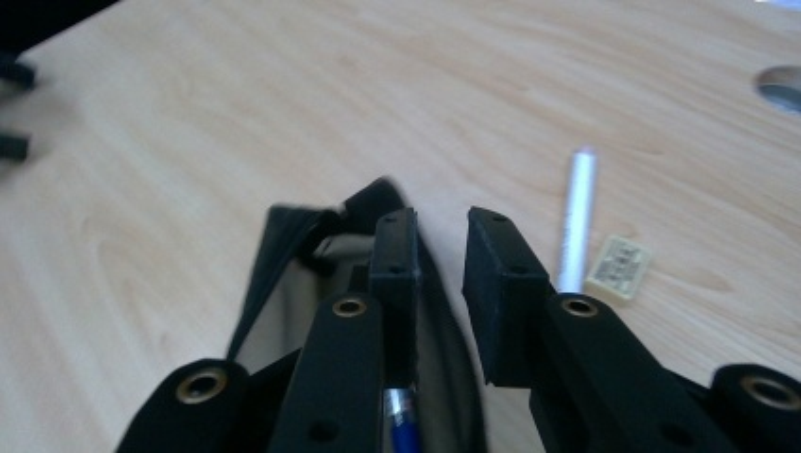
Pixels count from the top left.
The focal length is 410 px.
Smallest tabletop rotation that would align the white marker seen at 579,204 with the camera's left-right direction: 72°
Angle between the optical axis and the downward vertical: 32°
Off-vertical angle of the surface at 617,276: 87°
